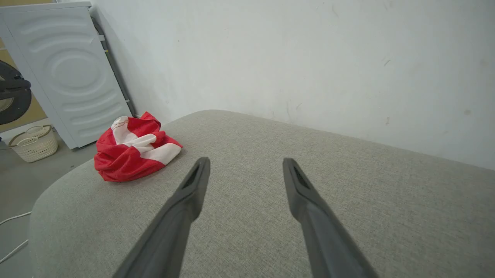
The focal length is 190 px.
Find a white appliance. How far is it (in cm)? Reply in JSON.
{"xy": [66, 73], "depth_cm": 120.7}
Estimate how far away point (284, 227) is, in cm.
20.1
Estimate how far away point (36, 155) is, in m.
1.294
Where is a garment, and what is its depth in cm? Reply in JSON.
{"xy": [131, 151], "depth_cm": 30.0}
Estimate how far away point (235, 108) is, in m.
0.771
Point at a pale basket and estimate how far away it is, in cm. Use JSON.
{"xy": [32, 142], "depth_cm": 125.8}
